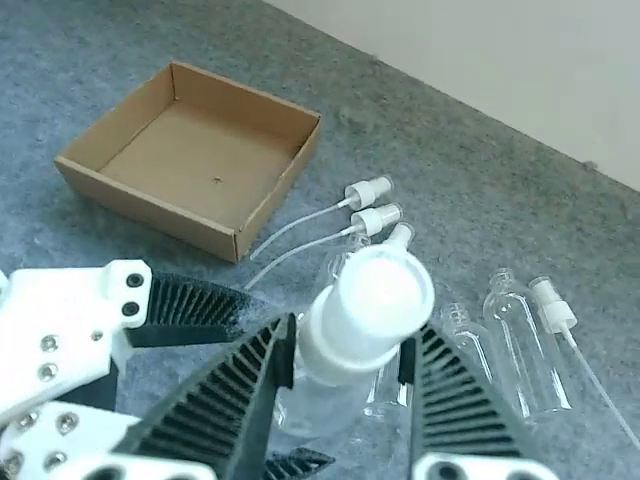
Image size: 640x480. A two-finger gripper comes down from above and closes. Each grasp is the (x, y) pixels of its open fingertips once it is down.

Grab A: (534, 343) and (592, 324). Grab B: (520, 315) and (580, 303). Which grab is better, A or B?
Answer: B

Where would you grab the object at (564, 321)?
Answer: [[530, 312], [567, 300]]

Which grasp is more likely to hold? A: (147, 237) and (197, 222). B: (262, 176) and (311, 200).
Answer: B

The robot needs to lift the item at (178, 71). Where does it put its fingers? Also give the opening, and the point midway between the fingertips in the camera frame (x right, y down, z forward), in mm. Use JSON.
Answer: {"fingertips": [[267, 183], [301, 202]], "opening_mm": 33, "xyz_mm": [-39, -40, 375]}

